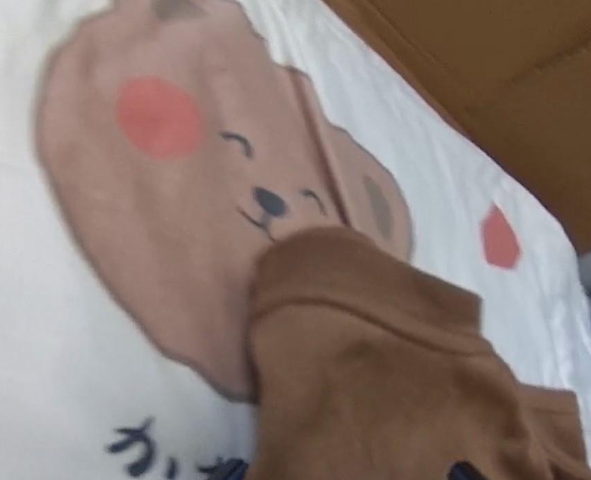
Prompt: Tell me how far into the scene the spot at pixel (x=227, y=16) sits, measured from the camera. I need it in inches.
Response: 9.6 inches

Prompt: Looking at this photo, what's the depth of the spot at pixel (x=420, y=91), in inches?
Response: 17.9 inches

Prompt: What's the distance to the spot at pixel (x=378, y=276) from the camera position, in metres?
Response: 0.169 metres

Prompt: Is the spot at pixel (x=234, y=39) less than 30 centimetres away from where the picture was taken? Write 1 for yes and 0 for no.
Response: 1

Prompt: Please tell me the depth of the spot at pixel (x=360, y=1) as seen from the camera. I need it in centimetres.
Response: 43.1 centimetres

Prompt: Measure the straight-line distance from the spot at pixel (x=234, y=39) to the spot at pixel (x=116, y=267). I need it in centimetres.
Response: 14.3 centimetres

